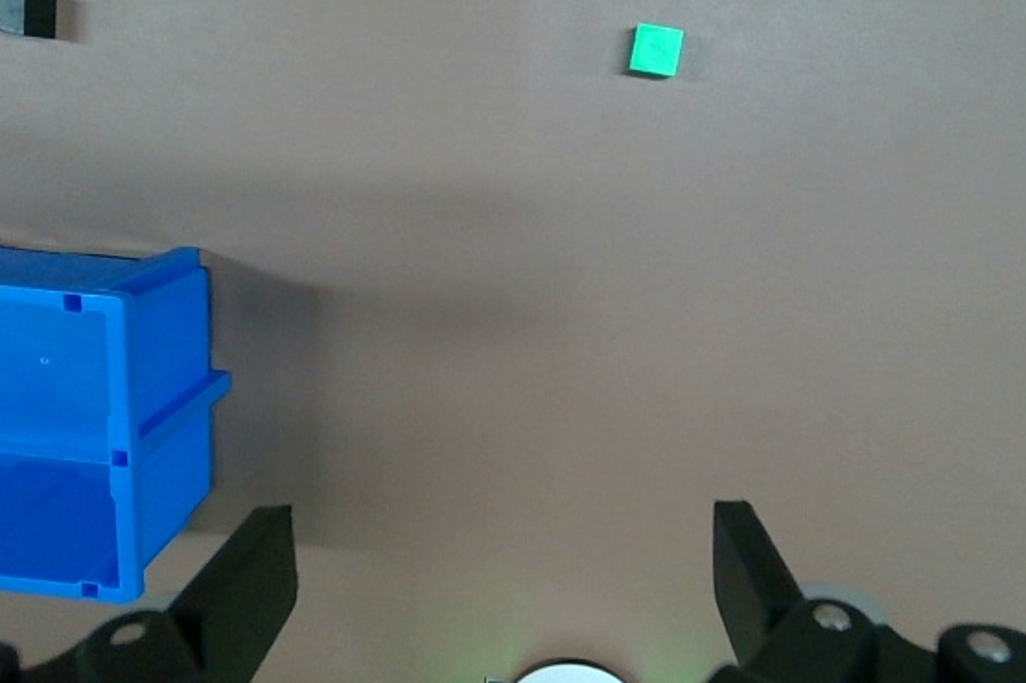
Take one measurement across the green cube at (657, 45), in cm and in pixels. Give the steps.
Actual size: about 3.7 cm
Opposite edges: (651, 75), (661, 26)
Size in pixels = sqrt((661 - 651)^2 + (75 - 26)^2) = 50 px
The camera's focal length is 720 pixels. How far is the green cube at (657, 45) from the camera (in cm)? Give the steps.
Depth = focal length * actual size / size in pixels = 720 * 3.7 / 50 = 53.3 cm
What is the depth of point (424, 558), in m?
0.689
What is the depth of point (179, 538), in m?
0.699
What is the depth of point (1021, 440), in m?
0.620
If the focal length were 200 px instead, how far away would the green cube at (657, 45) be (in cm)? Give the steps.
Depth = focal length * actual size / size in pixels = 200 * 3.7 / 50 = 14.8 cm
